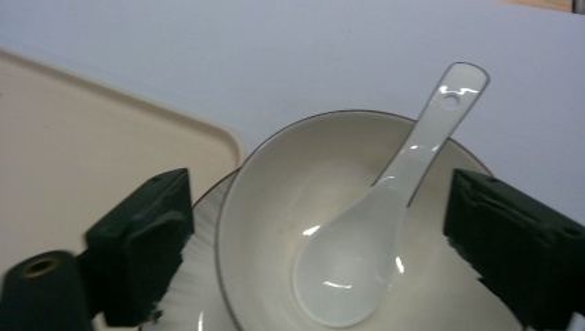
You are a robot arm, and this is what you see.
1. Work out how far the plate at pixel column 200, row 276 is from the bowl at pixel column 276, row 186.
Around 0.068 m, point to point.
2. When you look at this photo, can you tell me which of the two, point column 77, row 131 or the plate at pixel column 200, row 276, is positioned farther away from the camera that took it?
I'd go with point column 77, row 131.
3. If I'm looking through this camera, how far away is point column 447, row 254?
Point column 447, row 254 sits about 0.154 m away.
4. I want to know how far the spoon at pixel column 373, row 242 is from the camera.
Around 0.157 m.
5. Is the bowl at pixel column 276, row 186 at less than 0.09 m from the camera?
no
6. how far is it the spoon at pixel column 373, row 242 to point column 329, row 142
Looks like 0.057 m.
